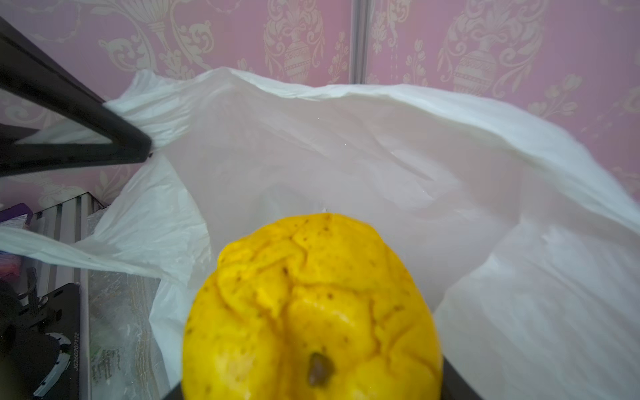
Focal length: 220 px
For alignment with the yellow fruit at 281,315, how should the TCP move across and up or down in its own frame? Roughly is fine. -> left: 1 cm / up: 3 cm
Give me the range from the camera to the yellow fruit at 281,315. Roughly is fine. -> about 6 cm
